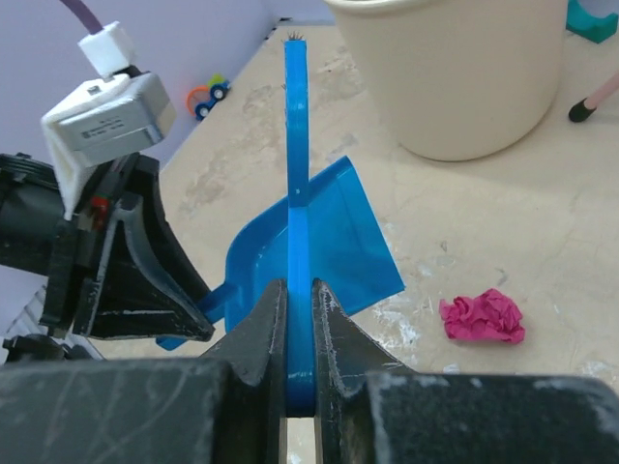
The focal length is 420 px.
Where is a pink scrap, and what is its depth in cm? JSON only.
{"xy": [480, 318], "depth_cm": 37.9}
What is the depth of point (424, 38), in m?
0.358
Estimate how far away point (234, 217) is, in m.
0.641
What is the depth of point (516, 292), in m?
0.406
